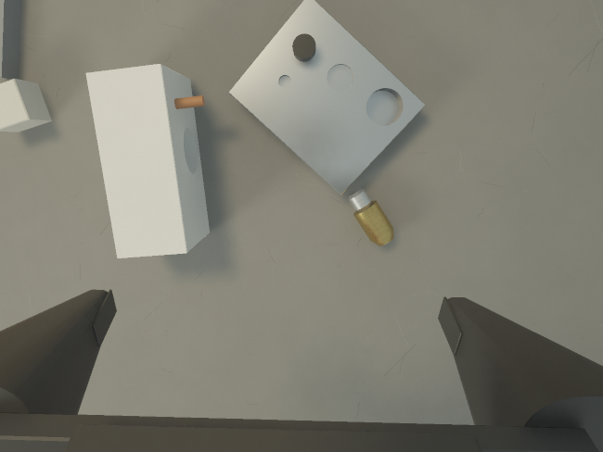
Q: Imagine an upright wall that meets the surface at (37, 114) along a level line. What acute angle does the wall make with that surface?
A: approximately 0 degrees
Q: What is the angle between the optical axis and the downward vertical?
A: approximately 11 degrees
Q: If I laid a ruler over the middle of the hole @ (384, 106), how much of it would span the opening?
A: approximately 25mm
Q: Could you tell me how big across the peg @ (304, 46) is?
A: approximately 15mm
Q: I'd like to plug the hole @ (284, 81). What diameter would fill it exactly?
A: approximately 9mm
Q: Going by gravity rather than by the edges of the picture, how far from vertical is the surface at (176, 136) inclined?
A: approximately 0 degrees
